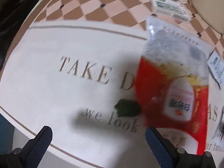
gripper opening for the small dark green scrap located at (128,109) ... 0.024 m
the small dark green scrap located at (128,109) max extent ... 0.036 m
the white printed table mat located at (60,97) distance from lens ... 0.173 m
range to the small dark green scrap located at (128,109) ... 0.149 m
